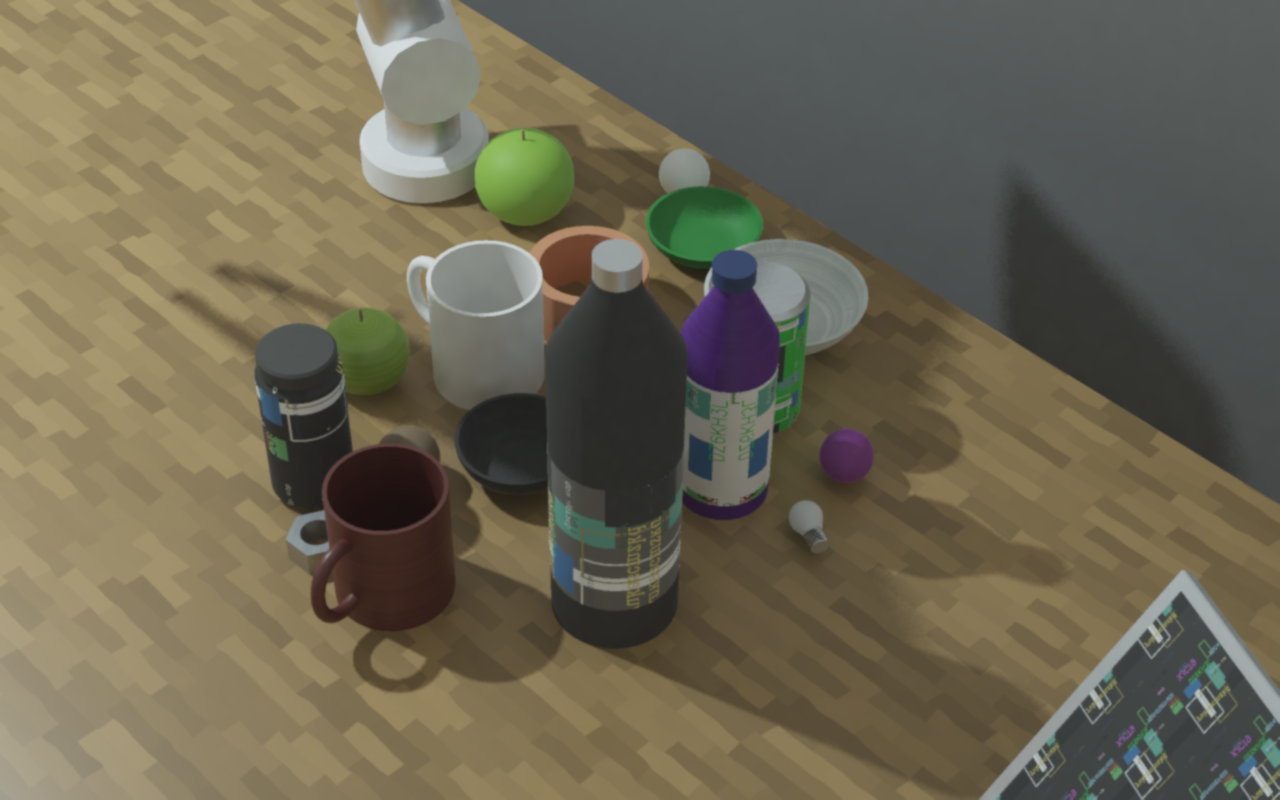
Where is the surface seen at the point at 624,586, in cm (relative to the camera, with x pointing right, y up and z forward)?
(-1.0, -12.2, 137.6)

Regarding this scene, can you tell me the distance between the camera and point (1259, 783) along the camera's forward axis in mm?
1158

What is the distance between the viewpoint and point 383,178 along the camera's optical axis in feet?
5.74

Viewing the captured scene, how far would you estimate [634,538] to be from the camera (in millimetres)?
1345

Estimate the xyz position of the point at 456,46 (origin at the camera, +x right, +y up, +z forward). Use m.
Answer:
(-0.146, 0.282, 1.669)

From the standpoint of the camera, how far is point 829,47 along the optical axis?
6.406ft

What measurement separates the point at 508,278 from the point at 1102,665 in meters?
0.56

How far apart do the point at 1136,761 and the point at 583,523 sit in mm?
370

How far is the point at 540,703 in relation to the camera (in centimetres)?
138.6

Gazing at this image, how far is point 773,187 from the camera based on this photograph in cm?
211.8

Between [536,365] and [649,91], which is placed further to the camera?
[649,91]

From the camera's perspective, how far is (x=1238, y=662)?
3.884ft

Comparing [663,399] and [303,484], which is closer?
[663,399]

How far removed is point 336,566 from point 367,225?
0.42m

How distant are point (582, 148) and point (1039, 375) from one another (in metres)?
0.46

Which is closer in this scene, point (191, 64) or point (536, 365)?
point (536, 365)

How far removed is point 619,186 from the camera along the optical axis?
178.2 cm
